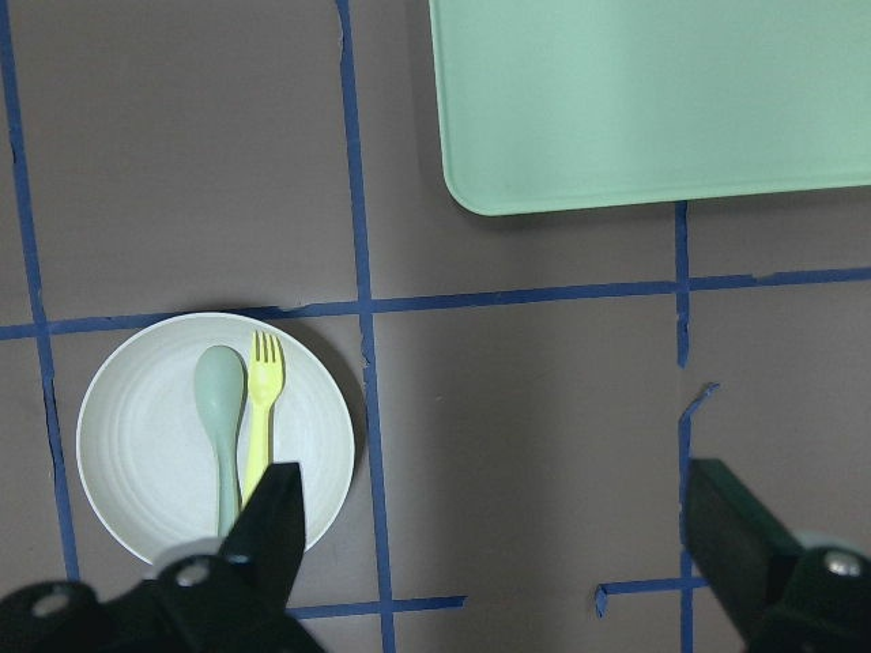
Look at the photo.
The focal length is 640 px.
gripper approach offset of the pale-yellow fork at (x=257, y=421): 0.302 m.
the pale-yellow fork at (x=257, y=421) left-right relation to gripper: Left.
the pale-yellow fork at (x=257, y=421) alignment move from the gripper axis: Left 0.160 m, down 0.099 m.
